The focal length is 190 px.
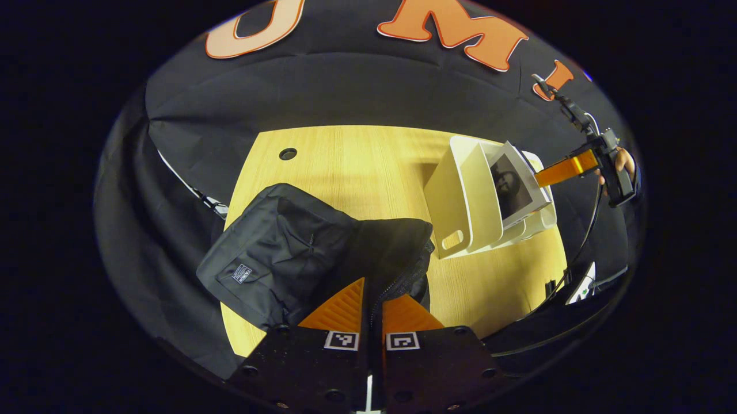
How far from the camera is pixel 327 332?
6.7cm

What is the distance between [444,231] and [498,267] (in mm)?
254

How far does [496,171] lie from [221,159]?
41.66 inches

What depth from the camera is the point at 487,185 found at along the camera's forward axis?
13.64 inches

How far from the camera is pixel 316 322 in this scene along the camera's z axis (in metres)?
0.079

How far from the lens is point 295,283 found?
1.012 ft

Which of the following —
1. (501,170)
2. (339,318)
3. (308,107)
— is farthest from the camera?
(308,107)

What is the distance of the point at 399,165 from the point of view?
1.808 ft

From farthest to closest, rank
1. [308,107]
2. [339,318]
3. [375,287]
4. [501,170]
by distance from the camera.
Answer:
[308,107], [501,170], [375,287], [339,318]

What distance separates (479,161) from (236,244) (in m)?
0.582

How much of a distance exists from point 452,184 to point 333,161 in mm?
353

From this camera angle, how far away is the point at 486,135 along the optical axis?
652 millimetres

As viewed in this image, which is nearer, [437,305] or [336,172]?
[437,305]

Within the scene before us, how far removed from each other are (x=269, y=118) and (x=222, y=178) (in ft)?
1.469

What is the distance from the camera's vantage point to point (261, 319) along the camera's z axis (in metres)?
0.240

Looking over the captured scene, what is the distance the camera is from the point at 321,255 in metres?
0.348

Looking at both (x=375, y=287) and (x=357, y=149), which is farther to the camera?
(x=357, y=149)

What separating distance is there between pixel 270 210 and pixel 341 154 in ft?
1.009

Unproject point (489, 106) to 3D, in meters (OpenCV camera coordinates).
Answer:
(0.442, -0.434, 0.459)

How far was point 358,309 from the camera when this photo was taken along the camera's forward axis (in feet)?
0.314

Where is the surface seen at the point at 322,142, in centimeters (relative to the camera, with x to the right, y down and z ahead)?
(-15.7, -26.8, 57.7)

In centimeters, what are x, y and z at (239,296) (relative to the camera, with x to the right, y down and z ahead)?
(-24.3, 18.3, 24.9)

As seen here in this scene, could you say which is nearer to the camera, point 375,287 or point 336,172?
point 375,287
